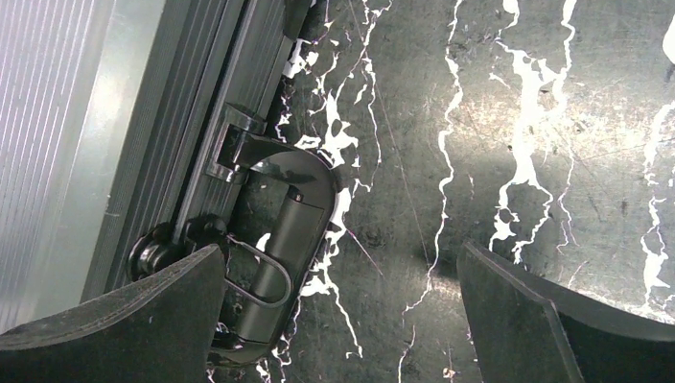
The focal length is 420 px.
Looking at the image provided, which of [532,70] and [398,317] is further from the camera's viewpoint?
[398,317]

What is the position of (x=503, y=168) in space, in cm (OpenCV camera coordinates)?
(8.1, -1.1, 20.0)

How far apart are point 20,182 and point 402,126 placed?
0.587 ft

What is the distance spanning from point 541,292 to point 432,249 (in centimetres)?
12.2

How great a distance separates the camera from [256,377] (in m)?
0.26

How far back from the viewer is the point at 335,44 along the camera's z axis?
0.23m

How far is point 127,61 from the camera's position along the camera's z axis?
0.16m

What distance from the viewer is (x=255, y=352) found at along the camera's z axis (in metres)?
0.24

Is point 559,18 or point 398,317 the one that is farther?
point 398,317

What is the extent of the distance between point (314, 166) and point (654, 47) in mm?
161

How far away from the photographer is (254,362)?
0.25 meters

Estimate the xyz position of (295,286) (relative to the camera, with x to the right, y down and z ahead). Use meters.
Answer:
(-0.023, 0.053, 0.233)

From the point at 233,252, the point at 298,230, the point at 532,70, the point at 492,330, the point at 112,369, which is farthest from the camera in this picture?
the point at 233,252

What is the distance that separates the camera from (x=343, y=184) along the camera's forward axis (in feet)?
0.76

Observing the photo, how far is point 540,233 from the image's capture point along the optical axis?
196 millimetres

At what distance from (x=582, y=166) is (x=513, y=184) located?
0.03 metres

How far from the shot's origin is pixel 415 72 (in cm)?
21.3

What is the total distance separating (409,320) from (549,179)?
10.2 cm

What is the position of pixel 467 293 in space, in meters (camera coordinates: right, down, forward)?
(0.043, 0.034, 0.137)

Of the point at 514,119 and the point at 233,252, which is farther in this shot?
the point at 233,252

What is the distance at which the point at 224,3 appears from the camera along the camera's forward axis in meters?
0.17

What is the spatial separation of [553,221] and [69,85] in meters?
0.22

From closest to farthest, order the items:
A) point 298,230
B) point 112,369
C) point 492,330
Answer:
point 112,369, point 492,330, point 298,230
